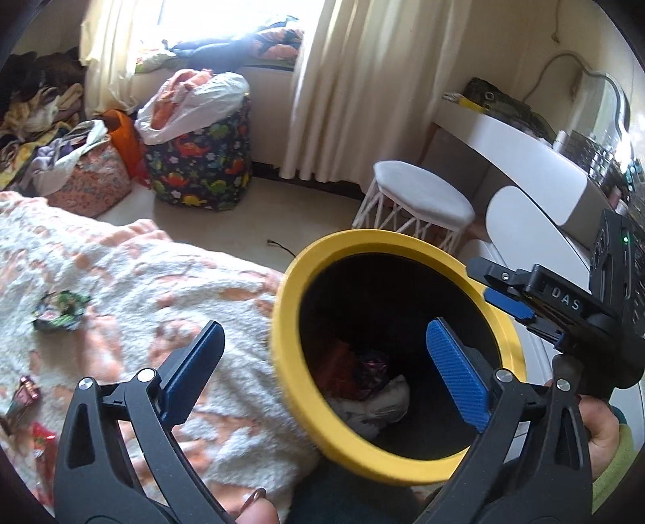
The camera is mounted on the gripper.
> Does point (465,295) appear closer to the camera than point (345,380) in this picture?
yes
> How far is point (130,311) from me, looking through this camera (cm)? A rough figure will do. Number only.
16
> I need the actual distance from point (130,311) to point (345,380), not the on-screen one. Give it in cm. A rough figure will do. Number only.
31
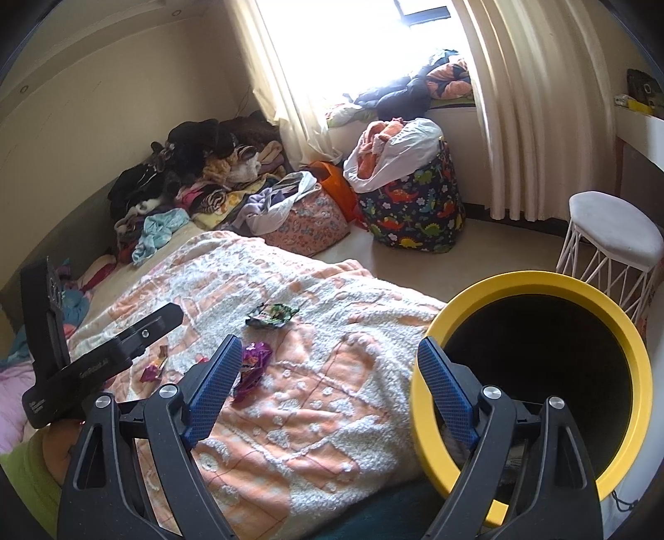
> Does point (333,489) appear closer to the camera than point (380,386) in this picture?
yes
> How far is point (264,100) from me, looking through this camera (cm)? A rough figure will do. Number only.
160
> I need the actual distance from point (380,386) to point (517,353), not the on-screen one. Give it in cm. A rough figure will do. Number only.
19
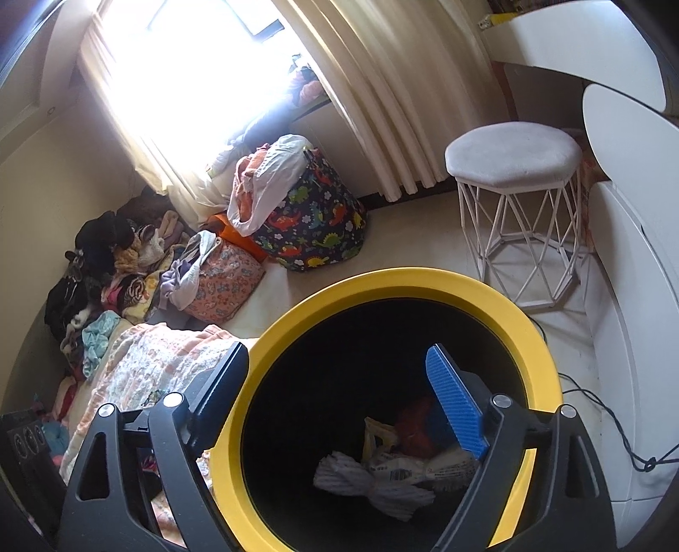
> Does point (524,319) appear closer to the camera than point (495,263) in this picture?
yes
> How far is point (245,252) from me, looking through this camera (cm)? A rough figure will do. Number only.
155
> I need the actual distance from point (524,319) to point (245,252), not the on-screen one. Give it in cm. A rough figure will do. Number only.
158
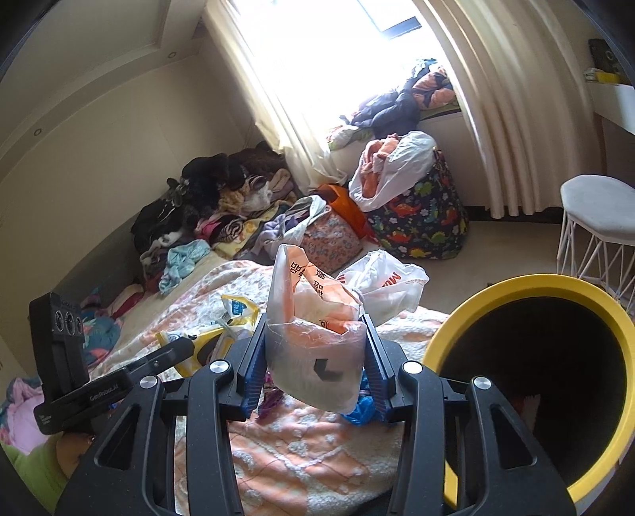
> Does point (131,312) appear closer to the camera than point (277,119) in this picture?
yes
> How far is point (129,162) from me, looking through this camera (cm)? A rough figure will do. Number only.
177
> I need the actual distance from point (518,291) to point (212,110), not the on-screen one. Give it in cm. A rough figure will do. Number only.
297
